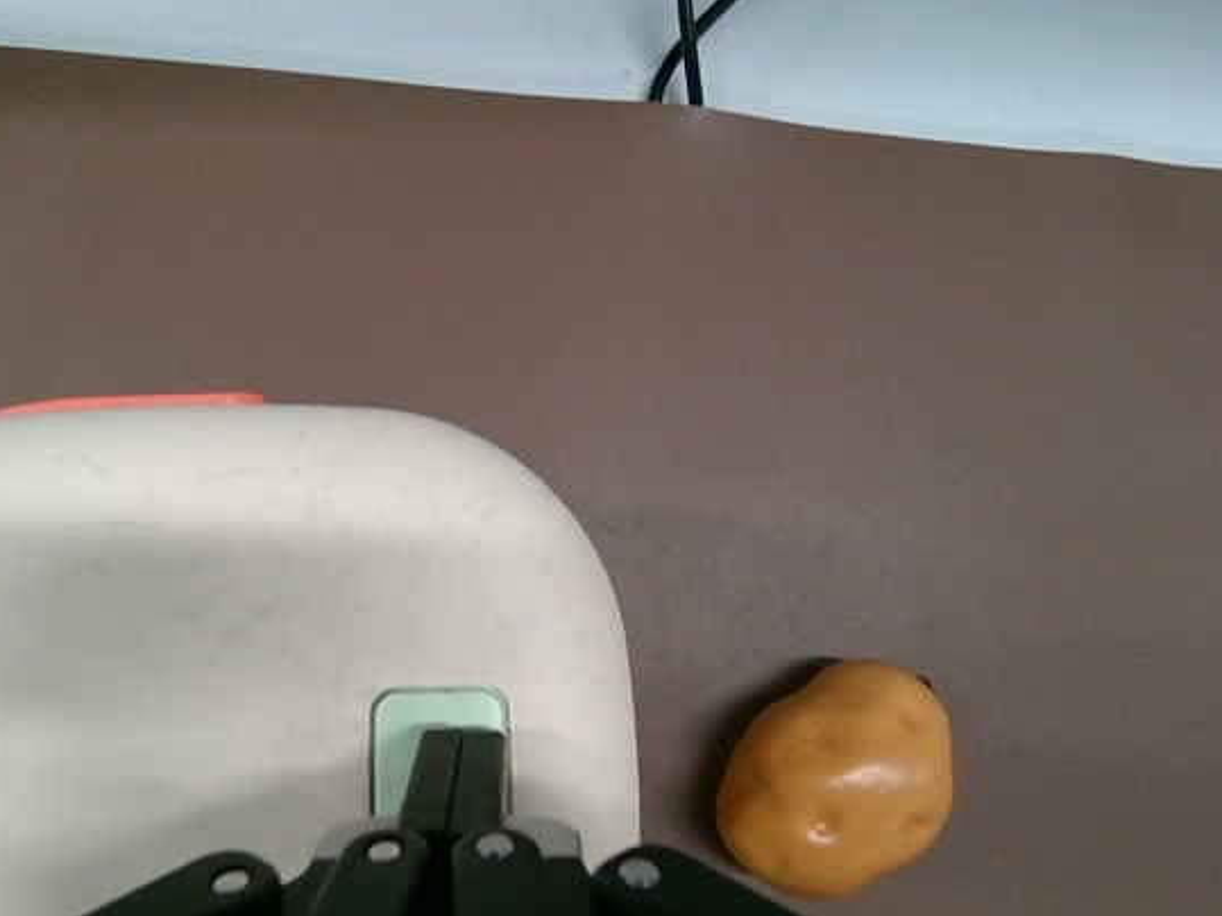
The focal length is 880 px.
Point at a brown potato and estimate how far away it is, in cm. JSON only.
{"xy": [839, 778], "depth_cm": 29.5}
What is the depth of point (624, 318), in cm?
37.1
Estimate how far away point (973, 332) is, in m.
0.374
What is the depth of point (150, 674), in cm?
16.3
